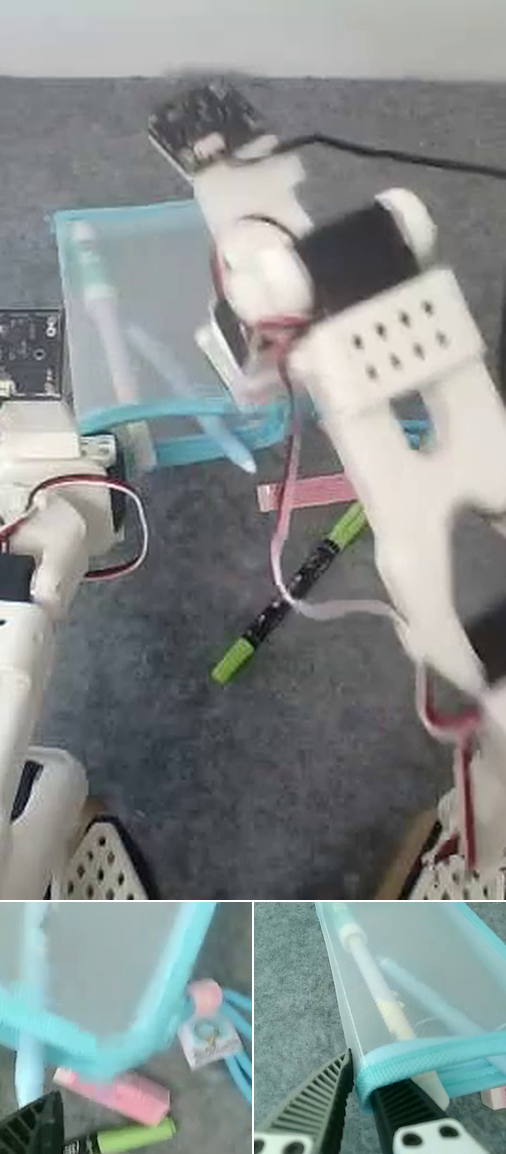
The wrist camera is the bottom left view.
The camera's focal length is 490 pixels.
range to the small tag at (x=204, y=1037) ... 25.5 centimeters.
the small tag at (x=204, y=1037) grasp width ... 2.8 centimeters.
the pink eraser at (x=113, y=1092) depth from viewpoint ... 25.2 centimeters.
